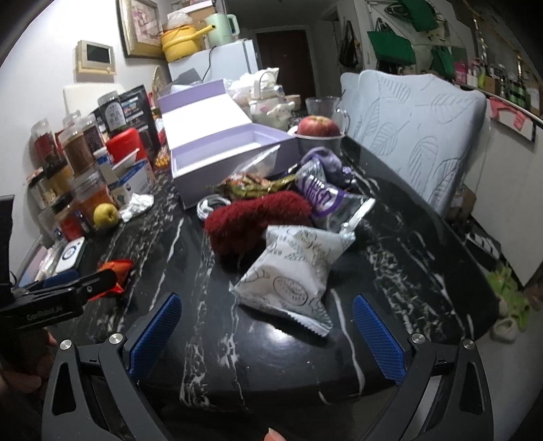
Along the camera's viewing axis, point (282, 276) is 144 millimeters out.
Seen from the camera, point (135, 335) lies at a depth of 68 millimeters.
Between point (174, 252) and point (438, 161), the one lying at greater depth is point (438, 161).
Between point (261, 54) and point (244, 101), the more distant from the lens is point (261, 54).
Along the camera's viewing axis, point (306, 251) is 157 millimeters out.
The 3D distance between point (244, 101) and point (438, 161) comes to 577 millimeters.
